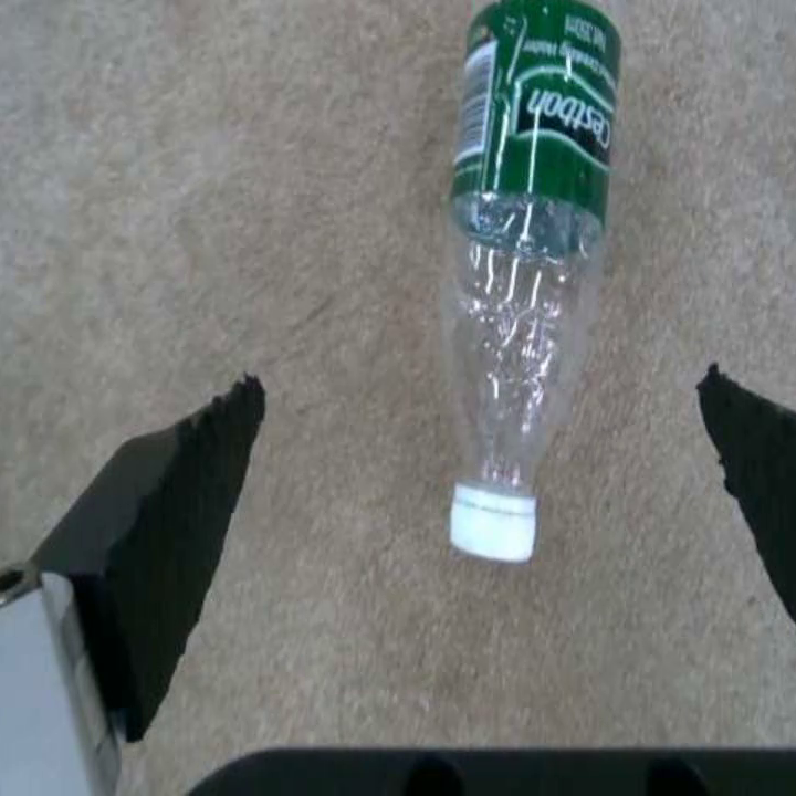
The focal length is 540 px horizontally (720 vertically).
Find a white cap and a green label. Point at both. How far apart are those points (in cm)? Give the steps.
White cap: pixel (493, 526), depth ≈ 18.5 cm
Green label: pixel (545, 56), depth ≈ 17.5 cm
Difference across the image ≈ 11.8 cm
Depth difference = 18.5 - 17.5 = 1.0 cm
Straight-line distance = √(difference across the image² + depth difference²) = √(11.8² + 1.0²) = 11.8 cm
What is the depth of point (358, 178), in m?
0.24
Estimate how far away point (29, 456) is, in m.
0.26
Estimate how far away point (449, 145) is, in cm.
23.6
